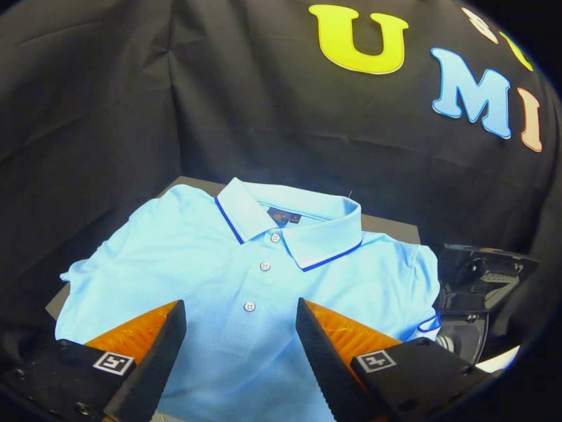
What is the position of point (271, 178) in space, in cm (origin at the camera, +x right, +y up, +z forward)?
(-3.3, 14.0, 87.5)

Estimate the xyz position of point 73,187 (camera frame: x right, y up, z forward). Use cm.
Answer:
(-61.6, 8.5, 49.3)

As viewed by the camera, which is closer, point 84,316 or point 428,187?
point 84,316

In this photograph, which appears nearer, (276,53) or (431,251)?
(431,251)

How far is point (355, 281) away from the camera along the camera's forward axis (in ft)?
0.70

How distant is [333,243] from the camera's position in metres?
0.24

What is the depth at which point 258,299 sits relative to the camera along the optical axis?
0.630 feet

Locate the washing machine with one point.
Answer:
(476, 289)

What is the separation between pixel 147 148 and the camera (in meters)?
0.68

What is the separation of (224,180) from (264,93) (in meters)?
0.41

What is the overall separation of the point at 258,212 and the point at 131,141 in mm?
632

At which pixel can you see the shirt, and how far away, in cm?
(252, 282), 20.5 cm

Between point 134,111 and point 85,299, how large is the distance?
687 millimetres

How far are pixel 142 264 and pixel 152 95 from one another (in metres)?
0.70

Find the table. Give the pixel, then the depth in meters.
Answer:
[387,227], 0.299 meters

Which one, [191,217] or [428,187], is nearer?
[191,217]

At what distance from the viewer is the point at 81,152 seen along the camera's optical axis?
479 mm

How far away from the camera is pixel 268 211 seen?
28.6cm

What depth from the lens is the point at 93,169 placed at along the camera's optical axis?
53.5 cm

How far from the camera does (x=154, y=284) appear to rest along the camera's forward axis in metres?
0.19
